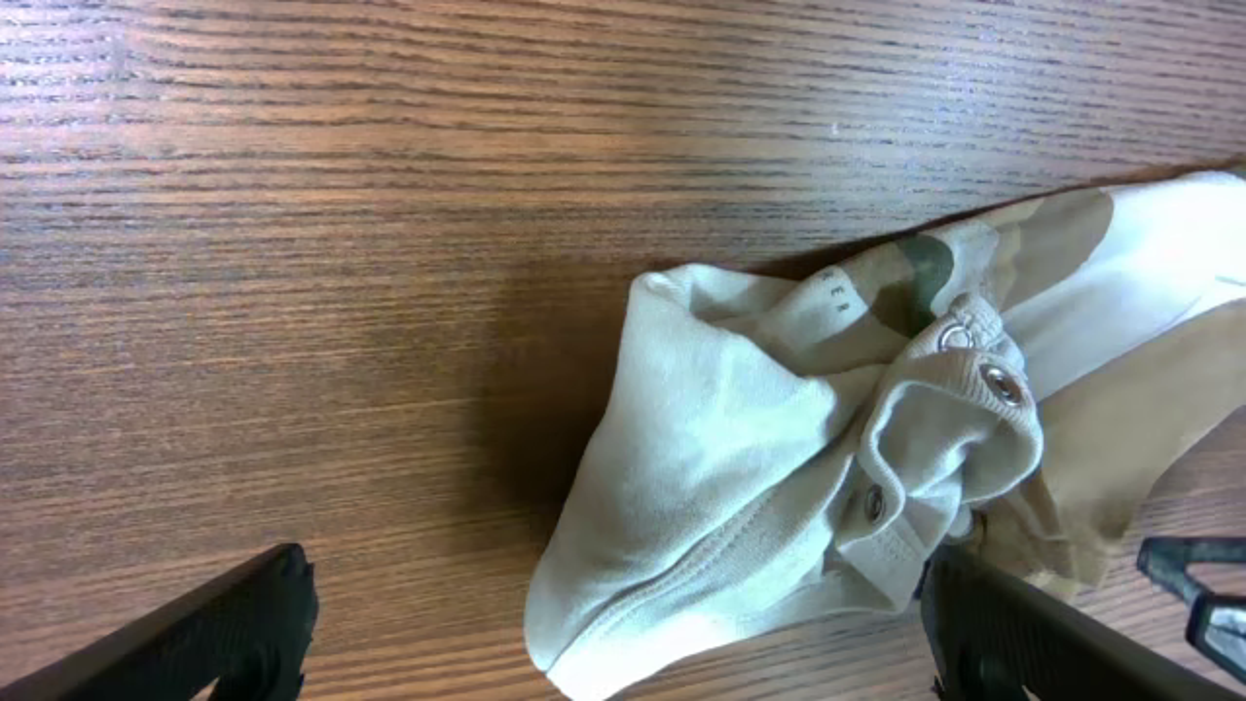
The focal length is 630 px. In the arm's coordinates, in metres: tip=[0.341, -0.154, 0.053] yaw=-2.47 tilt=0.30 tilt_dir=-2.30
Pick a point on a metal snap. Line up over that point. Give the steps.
Metal snap: at (877, 505)
Spot straight below the gripper: (543, 386)
Offset right in the picture ≈ 0.076 m
Offset up in the picture ≈ -0.027 m
Picture right, in the arm's axes = (cos(yaw), sin(yaw)) = (cos(-2.47), sin(-2.47)) = (-0.783, -0.622)
Picture up, in the arm's axes = (-sin(yaw), cos(yaw)) = (0.622, -0.783)
Move = offset right × picture right + offset up × picture up = 0.076 × (-0.783, -0.622) + (-0.027) × (0.622, -0.783) = (-0.076, -0.026) m
Goal = tip + move = (0.341, -0.154) + (-0.076, -0.026) = (0.265, -0.180) m
Length of the move = √((-0.076)² + (-0.026)²) = 0.080 m
Lined up before moving (within 0.02 m)? 0.080 ≥ 0.02, so no
